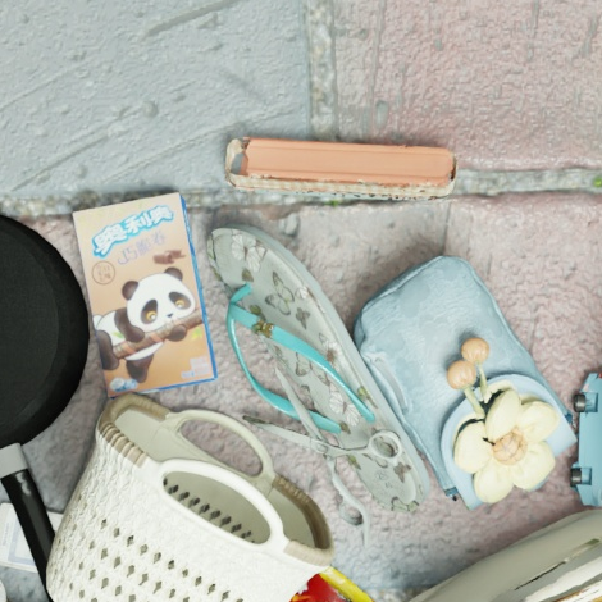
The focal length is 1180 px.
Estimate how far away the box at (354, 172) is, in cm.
93.0
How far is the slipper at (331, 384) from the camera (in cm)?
90.5
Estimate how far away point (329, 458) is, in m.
0.91
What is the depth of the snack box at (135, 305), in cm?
93.9
